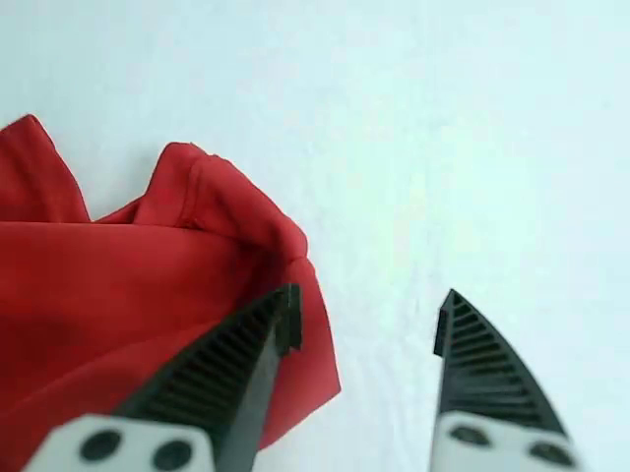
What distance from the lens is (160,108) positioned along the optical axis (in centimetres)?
21.6

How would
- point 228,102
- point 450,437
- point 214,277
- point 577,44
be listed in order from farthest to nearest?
point 577,44 > point 228,102 > point 214,277 > point 450,437

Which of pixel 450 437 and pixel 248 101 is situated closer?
pixel 450 437

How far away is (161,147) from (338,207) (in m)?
0.088

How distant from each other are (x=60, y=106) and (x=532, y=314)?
0.244 meters

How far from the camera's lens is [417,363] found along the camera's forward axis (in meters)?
0.200

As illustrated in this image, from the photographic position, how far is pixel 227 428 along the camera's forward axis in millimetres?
80

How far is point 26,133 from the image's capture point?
0.194 metres

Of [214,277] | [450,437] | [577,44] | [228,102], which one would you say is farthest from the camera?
[577,44]

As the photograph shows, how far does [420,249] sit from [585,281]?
84mm

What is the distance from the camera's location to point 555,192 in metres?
0.230

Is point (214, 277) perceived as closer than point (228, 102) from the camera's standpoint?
Yes

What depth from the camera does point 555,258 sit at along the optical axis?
0.221 metres

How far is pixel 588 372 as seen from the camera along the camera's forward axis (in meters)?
0.208

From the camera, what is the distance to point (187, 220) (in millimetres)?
185

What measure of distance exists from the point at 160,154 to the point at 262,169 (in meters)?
0.047

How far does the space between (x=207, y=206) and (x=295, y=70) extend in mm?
93

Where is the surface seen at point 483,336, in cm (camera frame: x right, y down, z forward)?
(3.8, 2.4, 10.6)

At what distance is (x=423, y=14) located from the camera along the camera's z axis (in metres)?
0.248

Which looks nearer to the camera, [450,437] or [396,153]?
[450,437]

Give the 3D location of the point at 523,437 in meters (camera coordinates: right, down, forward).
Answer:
(0.033, 0.034, 0.075)

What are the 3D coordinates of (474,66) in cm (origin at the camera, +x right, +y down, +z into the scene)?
(8.2, -9.3, 24.3)

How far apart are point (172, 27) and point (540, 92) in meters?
0.199
